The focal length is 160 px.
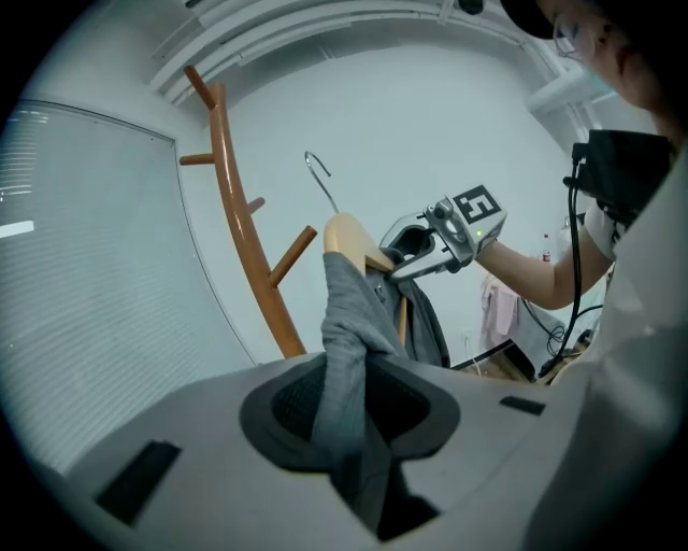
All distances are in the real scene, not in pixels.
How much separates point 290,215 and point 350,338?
759 mm

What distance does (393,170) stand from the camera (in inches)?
26.83

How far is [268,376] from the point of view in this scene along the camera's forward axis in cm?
6.8

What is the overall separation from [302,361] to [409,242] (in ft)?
0.770

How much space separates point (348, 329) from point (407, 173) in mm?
841

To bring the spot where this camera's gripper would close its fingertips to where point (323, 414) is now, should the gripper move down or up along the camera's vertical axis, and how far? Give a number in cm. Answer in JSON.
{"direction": "down", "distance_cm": 3.4}

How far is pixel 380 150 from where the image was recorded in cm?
66.5

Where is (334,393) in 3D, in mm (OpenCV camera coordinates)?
(-6, 74, 88)

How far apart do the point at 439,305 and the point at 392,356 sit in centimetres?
101.3

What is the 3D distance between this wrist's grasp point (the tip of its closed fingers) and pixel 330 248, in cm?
7.6

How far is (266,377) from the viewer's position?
0.067 meters

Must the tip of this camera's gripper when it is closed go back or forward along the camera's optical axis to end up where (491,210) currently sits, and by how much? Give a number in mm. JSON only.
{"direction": "forward", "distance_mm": 65}

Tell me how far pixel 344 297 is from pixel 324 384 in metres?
0.058

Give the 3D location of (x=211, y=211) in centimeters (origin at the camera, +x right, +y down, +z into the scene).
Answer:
(-70.2, -33.4, 67.6)

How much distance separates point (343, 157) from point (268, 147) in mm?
404

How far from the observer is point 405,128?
25.15 inches

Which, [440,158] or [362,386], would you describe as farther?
[440,158]

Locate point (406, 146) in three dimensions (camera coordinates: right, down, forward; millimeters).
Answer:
(307, -641, 658)

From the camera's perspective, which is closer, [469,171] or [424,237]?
[424,237]

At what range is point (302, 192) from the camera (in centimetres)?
71.2

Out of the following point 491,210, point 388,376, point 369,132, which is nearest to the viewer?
point 388,376

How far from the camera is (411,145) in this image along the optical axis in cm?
65.6

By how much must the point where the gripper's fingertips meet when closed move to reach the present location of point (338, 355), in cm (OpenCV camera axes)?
(-1.2, -0.3, -1.4)

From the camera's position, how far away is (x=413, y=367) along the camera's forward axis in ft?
0.259

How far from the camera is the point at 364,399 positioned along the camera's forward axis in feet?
0.313

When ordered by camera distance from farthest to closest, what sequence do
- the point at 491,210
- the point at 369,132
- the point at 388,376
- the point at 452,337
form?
1. the point at 452,337
2. the point at 369,132
3. the point at 491,210
4. the point at 388,376

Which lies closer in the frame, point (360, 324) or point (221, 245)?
point (360, 324)
